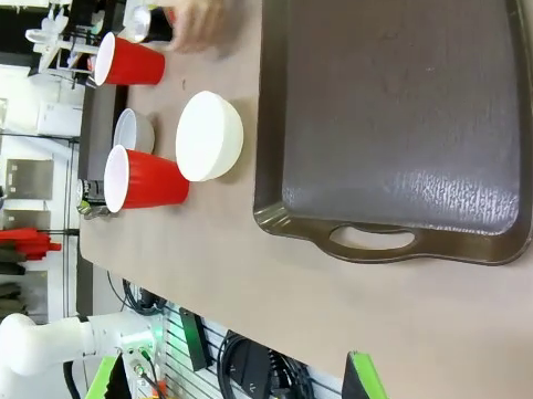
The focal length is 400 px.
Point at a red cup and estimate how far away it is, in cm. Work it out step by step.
Location: (138, 179)
Endpoints: (141, 153), (149, 207)
Size in the image = sqrt((149 - 141)^2 + (207 - 153)^2) = 55 px
Real size: about 7.8 cm
Depth = focal length * real size / size in the image = 400 * 7.8 / 55 = 56.7 cm
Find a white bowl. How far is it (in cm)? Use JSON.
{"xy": [209, 130], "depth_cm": 46.6}
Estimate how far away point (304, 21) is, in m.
0.387
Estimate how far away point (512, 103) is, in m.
0.222
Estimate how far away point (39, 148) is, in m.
3.694
